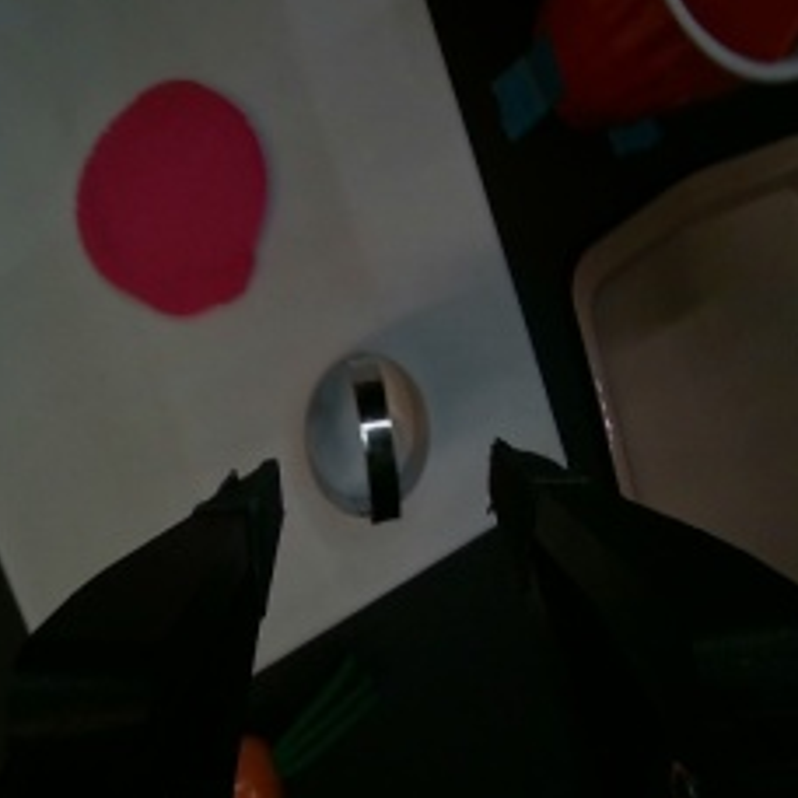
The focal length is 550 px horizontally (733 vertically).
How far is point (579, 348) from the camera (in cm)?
28.4
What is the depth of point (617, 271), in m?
0.277
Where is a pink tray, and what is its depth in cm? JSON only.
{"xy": [698, 323], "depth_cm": 28.4}
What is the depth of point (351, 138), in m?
0.266
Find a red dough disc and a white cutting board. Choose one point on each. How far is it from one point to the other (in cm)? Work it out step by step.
Red dough disc: at (173, 197), depth ≈ 25.4 cm
White cutting board: at (348, 113), depth ≈ 26.5 cm
Offset in the image plane ≈ 8.8 cm
Depth offset = 26.5 − 25.4 = 1.1 cm
Straight-line distance = √(offset in the image plane² + depth offset²) = √(8.8² + 1.1²) = 8.9 cm
